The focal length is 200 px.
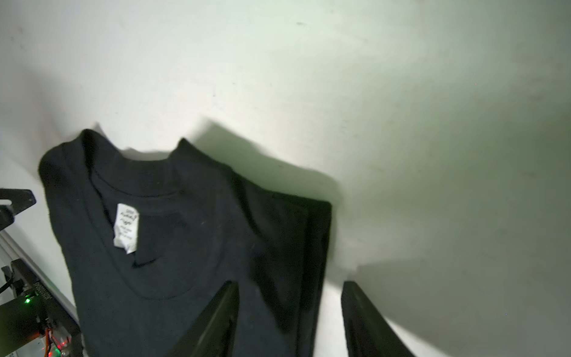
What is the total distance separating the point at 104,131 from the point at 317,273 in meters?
0.192

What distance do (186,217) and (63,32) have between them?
0.188 metres

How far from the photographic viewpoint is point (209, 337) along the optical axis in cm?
6.5

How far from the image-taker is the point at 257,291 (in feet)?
0.322

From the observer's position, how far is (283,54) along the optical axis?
0.300 feet

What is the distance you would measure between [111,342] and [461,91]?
0.306m

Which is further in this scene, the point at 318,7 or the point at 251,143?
the point at 251,143

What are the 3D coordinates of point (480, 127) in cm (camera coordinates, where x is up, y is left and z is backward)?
(1.6, -6.6, -6.8)

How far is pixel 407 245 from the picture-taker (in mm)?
84

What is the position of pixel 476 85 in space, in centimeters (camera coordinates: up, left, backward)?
(2.9, -6.3, -6.7)

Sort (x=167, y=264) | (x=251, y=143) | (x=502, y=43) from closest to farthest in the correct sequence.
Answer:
(x=502, y=43) → (x=251, y=143) → (x=167, y=264)

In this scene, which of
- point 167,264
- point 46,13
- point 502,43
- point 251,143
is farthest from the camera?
point 46,13

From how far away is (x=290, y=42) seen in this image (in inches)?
3.52

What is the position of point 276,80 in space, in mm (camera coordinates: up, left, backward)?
(43, 4, -95)

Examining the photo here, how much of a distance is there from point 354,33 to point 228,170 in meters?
0.076

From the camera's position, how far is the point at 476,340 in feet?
0.260

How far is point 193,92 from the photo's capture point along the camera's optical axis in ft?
0.386

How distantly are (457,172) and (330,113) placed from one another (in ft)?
0.167

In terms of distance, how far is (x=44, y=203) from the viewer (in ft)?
0.809

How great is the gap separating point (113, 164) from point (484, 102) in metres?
0.211

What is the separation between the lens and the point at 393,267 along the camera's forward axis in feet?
0.287

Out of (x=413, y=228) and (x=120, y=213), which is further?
(x=120, y=213)

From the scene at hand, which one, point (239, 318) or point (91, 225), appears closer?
point (239, 318)
